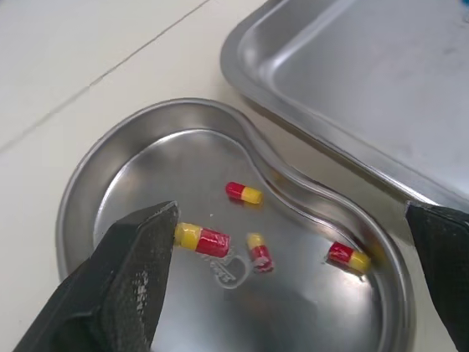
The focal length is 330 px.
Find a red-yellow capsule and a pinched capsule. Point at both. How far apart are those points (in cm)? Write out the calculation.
Red-yellow capsule: at (260, 257), depth ≈ 15.0 cm
Pinched capsule: at (239, 192), depth ≈ 16.7 cm
Gap across the image ≈ 3.1 cm
Depth gap = 16.7 - 15.0 = 1.7 cm
Straight-line distance = sqrt(gap across the image^2 + depth gap^2) = sqrt(3.1^2 + 1.7^2) = 3.5 cm
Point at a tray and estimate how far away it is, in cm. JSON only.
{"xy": [307, 322], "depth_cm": 13.4}
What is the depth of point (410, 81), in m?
0.191
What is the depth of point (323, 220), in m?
0.152
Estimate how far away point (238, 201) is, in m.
0.169
